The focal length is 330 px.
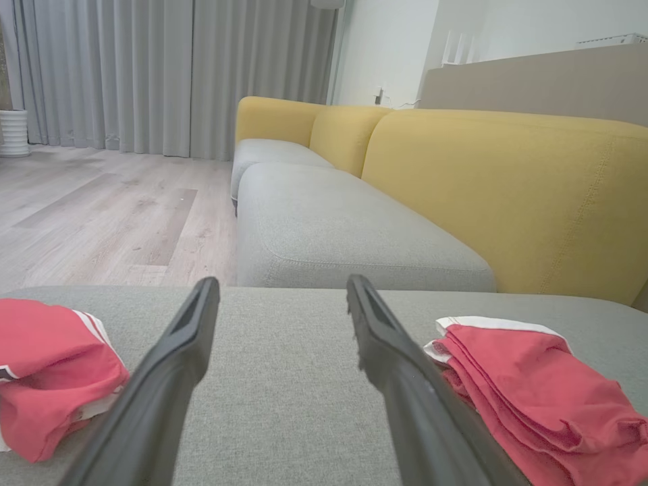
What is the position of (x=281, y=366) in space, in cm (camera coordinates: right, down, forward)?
(-4.0, 11.6, 30.3)

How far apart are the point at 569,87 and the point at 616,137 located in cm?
49.9

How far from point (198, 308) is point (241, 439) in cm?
19.3

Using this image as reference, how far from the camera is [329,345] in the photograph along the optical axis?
344 mm

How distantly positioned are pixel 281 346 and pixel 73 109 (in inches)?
153.93

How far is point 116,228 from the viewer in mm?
1438

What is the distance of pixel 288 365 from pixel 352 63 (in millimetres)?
3083

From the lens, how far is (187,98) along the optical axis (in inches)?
129.22

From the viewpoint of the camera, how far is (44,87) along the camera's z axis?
9.430 feet

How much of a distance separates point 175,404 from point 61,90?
412.5 centimetres

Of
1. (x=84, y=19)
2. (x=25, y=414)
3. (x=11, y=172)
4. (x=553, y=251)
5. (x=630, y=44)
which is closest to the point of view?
(x=25, y=414)

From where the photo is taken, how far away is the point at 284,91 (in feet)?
11.550

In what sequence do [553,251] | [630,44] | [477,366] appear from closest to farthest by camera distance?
[477,366] < [553,251] < [630,44]

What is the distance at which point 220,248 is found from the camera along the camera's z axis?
1.451 m

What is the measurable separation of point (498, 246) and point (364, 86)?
2145 mm

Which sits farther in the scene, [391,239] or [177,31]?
[177,31]

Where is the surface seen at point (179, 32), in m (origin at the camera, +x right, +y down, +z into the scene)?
(-1.381, -2.040, 3.063)

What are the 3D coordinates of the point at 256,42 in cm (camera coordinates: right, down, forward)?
(-67.2, -201.0, 329.2)

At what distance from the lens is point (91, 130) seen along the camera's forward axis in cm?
312.3

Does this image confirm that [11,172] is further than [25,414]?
Yes

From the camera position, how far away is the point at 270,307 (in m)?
0.406

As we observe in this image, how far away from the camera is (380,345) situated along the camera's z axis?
0.258ft

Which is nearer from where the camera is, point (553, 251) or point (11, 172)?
point (553, 251)
